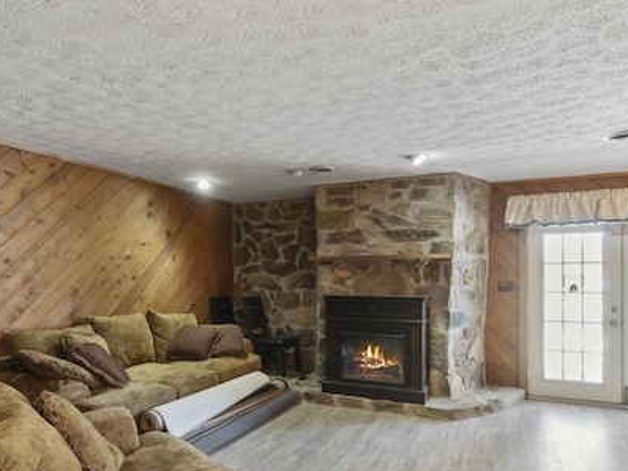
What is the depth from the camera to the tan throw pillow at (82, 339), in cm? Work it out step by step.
Edge pixels: (60, 340), (107, 344)
Actual span across the view ≈ 37.4 cm
Span in the image = √((107 − 60)² + (344 − 340)²) = 47 px
Focal length ≈ 470 px
Depth = focal length × actual span ÷ span in the image = 470 × 37.4 ÷ 47 = 374.0 cm
